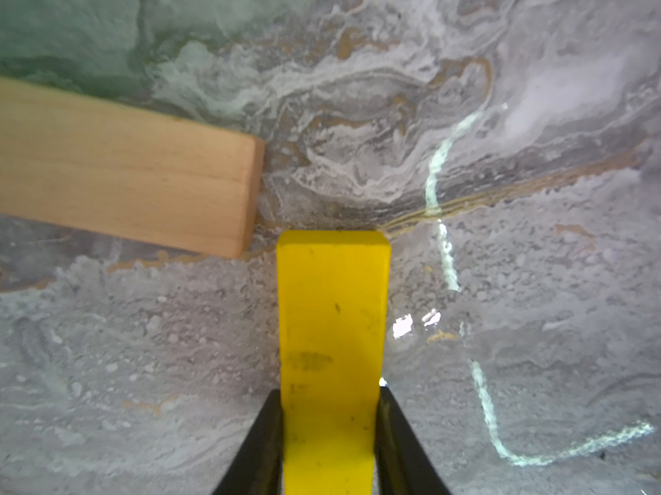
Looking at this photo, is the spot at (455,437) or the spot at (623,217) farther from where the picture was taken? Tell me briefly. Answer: The spot at (455,437), by depth.
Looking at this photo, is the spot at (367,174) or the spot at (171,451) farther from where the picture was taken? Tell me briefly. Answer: The spot at (171,451), by depth.
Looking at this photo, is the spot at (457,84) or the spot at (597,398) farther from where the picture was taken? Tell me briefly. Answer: The spot at (597,398), by depth.
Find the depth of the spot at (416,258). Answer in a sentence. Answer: That's 88mm.
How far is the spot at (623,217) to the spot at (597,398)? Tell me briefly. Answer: Around 65mm.
